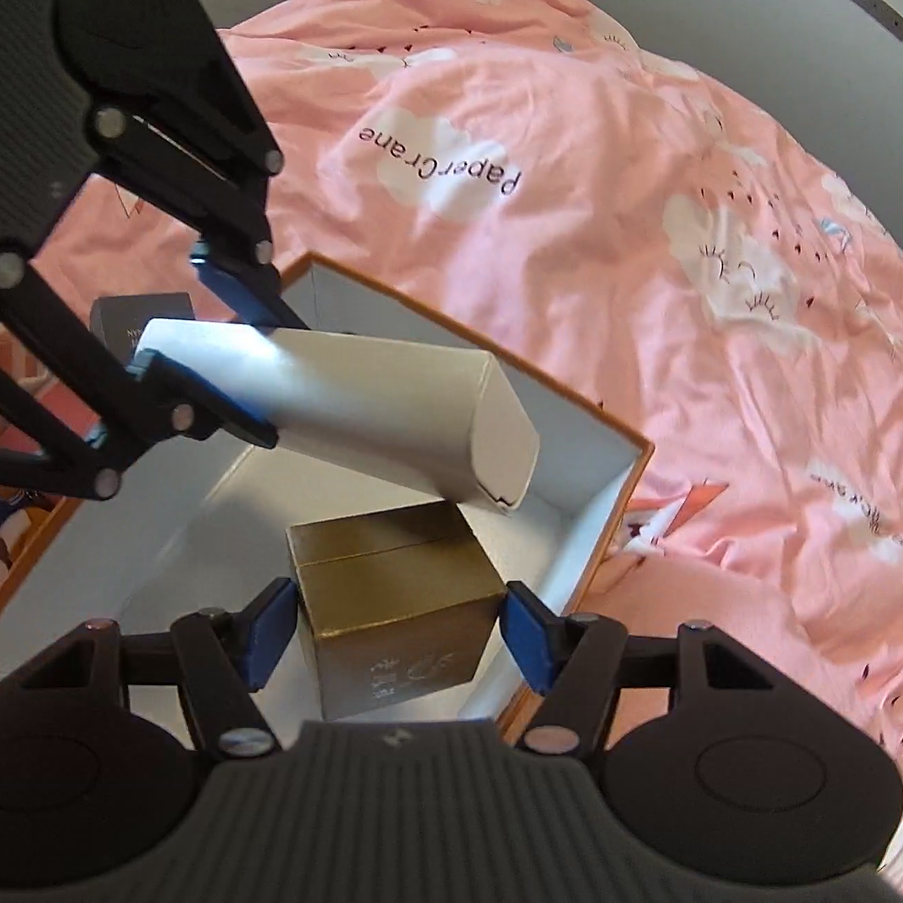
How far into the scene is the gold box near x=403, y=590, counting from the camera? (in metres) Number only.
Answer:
0.132
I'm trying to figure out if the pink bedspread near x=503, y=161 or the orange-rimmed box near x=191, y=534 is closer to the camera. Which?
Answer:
orange-rimmed box
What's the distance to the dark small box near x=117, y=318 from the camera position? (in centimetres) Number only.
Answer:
28.9
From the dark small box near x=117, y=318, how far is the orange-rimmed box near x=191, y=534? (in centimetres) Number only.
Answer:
15.0
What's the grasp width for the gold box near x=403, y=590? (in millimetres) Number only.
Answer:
53
